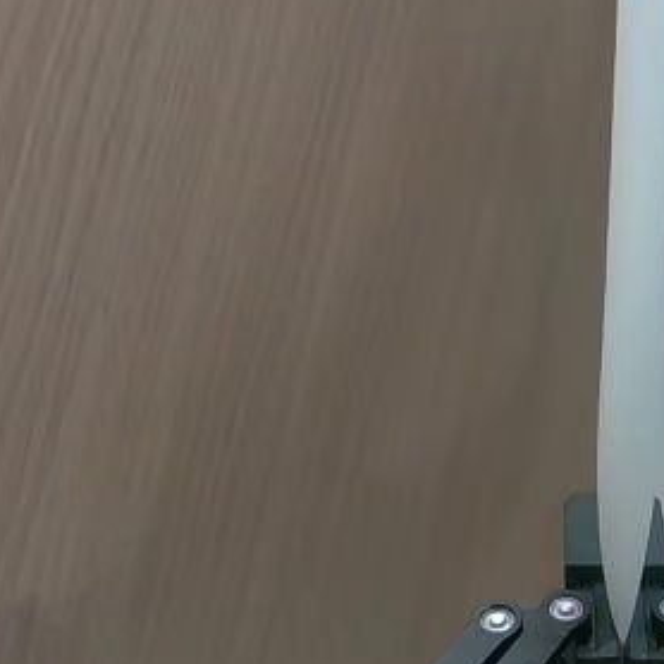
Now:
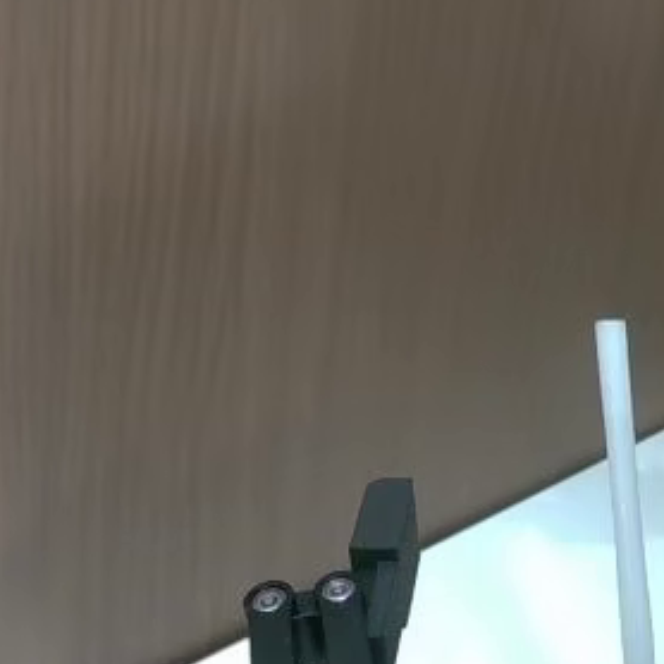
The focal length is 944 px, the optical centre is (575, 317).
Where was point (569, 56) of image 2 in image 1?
[359, 510]
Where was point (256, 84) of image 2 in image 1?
[37, 605]
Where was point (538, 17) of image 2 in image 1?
[331, 482]
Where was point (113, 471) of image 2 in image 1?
out of view
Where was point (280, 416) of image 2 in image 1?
out of view
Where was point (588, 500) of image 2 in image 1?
out of view
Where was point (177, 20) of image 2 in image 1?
out of view
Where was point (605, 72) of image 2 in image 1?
[393, 517]
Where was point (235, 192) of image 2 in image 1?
out of view
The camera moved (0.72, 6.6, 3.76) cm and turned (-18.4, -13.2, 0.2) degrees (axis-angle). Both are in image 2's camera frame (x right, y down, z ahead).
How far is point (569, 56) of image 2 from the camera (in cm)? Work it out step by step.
Match in image 1: (359, 510)
Lens distortion: small
Without the rotation = (359, 510) rotated by (18.4, 13.2, -0.2) degrees = (583, 202)
Shift in y = 202 - 56 = 146 px
Pixels from centre = 202 - 317 = -115 px
Depth = (focal length * move down - pixels from centre * move ahead) / shift = (944 * 6.6 - (-115) * 3.76) / 146 = (6230.4 - (-432.4)) / 146 = 6662.8 / 146 = 45.6 cm
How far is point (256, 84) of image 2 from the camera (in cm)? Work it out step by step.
Match in image 1: (37, 605)
Lens distortion: too large to triangulate
Estimated depth ~ 31.6 cm
